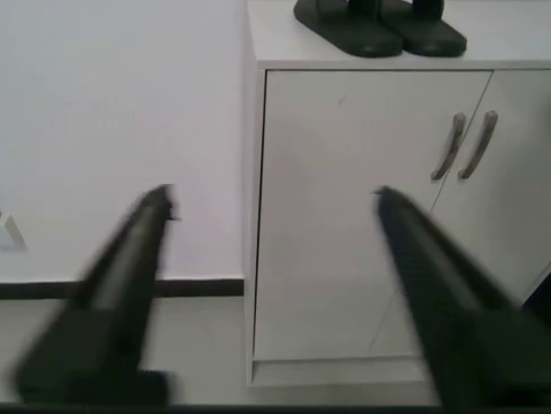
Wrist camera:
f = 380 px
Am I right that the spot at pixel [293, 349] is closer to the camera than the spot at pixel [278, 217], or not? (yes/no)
no
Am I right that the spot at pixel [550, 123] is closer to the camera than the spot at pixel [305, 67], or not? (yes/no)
no
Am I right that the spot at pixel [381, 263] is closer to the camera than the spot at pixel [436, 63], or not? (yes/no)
no
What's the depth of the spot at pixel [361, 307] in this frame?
64.3 centimetres
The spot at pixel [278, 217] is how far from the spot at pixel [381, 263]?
19.2 centimetres
